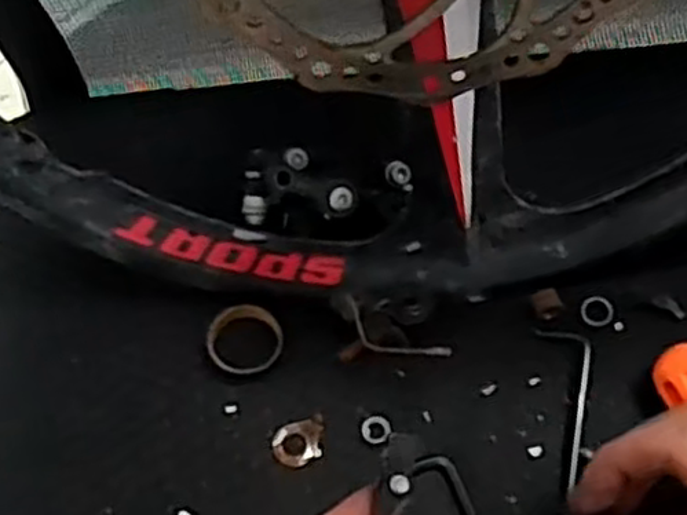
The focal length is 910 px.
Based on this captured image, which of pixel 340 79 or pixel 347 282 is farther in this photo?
pixel 347 282

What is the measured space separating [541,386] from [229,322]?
13.9 cm

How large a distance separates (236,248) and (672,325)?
0.641 ft

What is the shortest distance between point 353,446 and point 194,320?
90 mm

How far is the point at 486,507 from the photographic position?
36.9cm

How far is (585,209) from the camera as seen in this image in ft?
1.305

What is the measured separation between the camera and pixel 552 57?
29.8 cm

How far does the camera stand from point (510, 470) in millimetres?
377

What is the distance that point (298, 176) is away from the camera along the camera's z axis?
0.387 meters

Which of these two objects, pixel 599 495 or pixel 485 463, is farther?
pixel 485 463

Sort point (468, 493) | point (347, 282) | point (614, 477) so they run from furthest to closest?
point (347, 282) → point (468, 493) → point (614, 477)

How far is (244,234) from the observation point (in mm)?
395

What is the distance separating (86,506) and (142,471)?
2.5 centimetres

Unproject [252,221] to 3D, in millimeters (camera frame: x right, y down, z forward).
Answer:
(-40, -16, 401)

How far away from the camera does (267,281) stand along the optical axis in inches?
16.05

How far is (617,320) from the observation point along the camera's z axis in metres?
0.400

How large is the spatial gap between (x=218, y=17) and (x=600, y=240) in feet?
0.668

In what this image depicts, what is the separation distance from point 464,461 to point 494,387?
3.6 cm

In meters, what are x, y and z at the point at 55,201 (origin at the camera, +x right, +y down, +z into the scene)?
(-0.116, -0.022, 0.369)

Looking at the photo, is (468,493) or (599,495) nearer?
(599,495)

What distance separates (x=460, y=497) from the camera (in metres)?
0.368

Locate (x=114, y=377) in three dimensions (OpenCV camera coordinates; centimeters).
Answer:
(-9.8, 5.2, 39.5)

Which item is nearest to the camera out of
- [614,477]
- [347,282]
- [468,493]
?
[614,477]
